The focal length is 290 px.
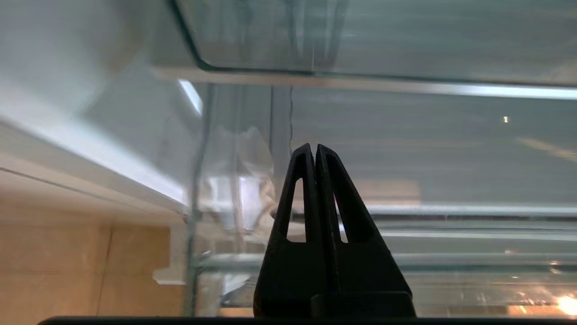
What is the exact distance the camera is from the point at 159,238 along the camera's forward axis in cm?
104.2

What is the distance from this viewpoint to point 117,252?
1.02 metres

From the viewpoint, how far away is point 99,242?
3.361 feet

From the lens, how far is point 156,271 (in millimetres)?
1004

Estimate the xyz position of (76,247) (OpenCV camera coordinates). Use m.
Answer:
(-0.746, 0.298, 1.018)

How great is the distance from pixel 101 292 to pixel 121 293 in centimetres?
6.8

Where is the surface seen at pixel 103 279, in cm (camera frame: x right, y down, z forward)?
(-64.2, 40.3, 99.9)

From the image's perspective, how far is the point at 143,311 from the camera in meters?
0.98

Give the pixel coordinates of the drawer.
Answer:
(406, 157)

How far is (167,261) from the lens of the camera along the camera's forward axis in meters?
1.01

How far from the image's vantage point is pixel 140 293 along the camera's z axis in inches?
39.18

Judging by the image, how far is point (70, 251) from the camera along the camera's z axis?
101.4 cm
